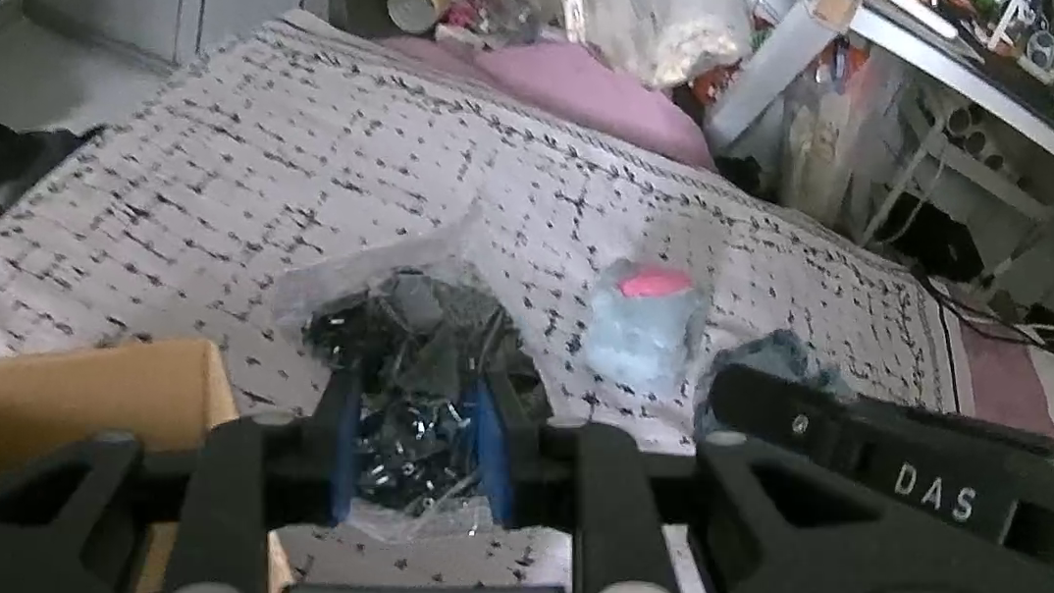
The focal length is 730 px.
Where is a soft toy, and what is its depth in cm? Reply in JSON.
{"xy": [647, 322], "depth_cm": 41.9}
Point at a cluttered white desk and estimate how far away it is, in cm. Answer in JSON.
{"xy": [1020, 21], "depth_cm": 67.5}
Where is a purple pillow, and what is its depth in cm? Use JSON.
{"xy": [579, 92], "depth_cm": 75.1}
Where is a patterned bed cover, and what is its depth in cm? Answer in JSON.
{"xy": [334, 147], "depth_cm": 57.2}
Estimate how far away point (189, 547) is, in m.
0.07
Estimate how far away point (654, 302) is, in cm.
42.4
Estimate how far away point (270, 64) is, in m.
0.64
